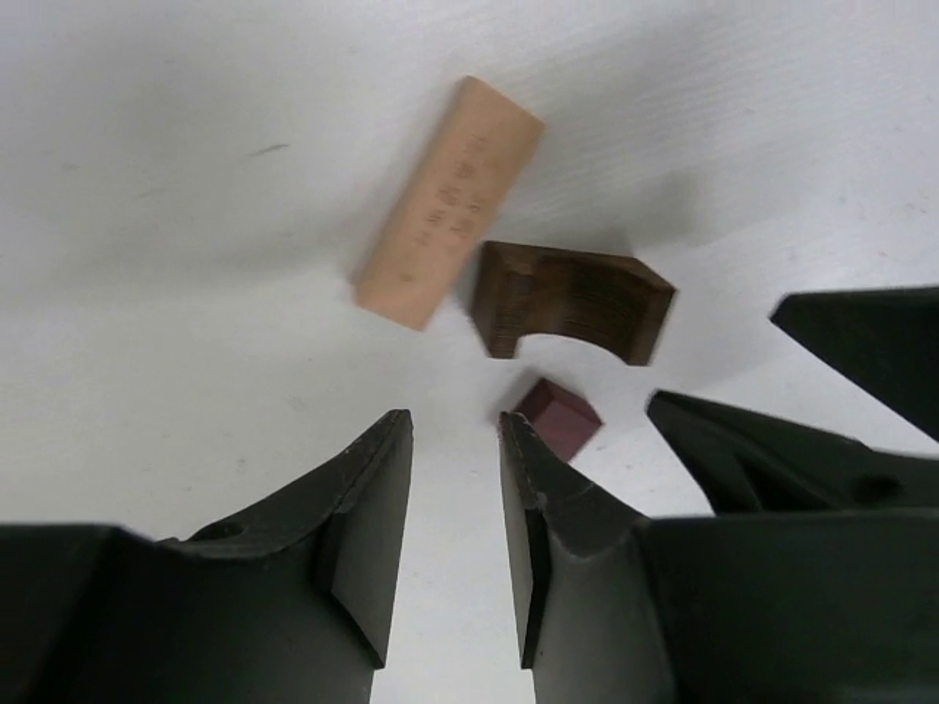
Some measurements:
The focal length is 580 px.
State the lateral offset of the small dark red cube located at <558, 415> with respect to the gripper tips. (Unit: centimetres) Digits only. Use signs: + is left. -3.8
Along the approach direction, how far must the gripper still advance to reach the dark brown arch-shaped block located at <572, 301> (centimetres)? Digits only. 5.5
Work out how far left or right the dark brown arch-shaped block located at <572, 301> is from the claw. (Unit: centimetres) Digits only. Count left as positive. -3.9
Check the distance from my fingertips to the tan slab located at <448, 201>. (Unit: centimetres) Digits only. 6.5
